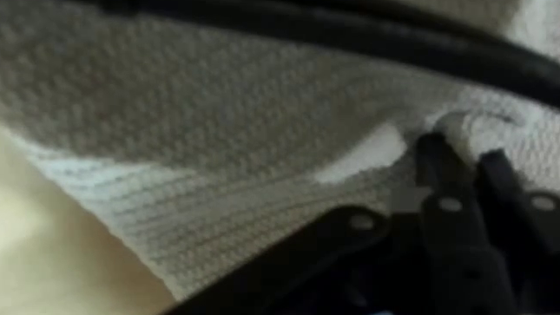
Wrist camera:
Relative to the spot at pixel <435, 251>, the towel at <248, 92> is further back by 4 cm.
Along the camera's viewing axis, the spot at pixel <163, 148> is 14 cm out.
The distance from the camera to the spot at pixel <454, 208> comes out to 13 cm.
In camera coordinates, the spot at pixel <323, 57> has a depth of 14 cm.
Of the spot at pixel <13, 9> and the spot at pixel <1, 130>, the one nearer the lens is the spot at pixel <13, 9>.
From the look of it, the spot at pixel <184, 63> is 13 cm from the camera.
